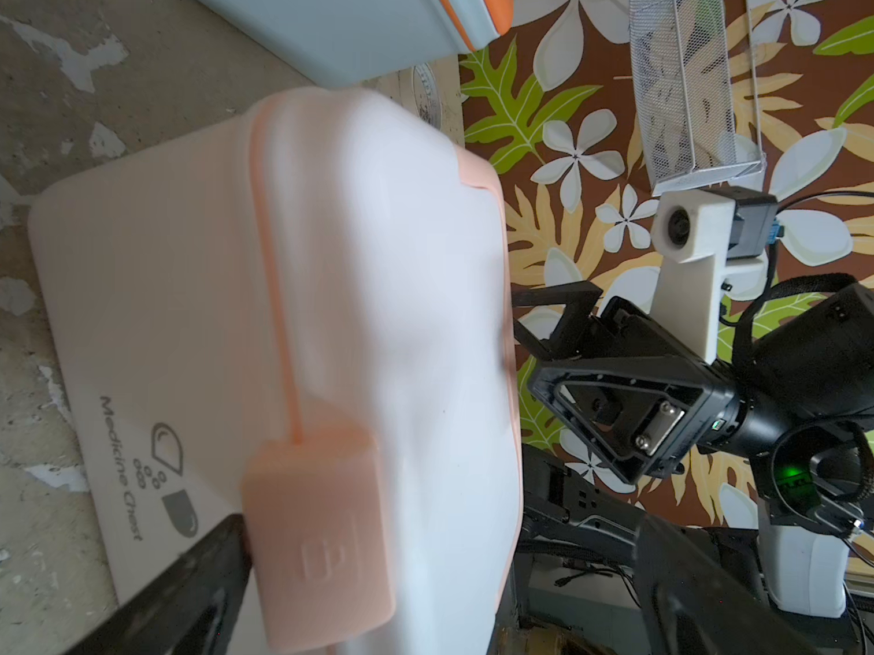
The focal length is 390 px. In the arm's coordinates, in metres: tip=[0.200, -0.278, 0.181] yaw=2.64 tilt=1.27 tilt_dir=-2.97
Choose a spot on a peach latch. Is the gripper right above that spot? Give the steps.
Peach latch: pixel (321, 541)
Going straight down, the gripper lands at: (188, 502)
Gap right in the picture ≈ -0.014 m, ignoring height (the point only appears right of the landing spot because of the viewpoint)
Gap up in the picture ≈ 0.000 m
Picture right, in the arm's axes = (cos(yaw), sin(yaw)) = (cos(2.64), sin(2.64)) = (-0.877, 0.481)
Picture up, in the arm's axes = (-sin(yaw), cos(yaw)) = (-0.481, -0.877)
Move = gap right × picture right + gap up × picture up = -0.014 × (-0.877, 0.481) + 0.000 × (-0.481, -0.877) = (0.012, -0.007) m
New position = tip + move = (0.200, -0.278) + (0.012, -0.007) = (0.212, -0.285) m
Length of the move = √(0.012² + (-0.007)²) = 0.014 m
Lined up (within 0.02 m)? 0.014 < 0.02, so yes
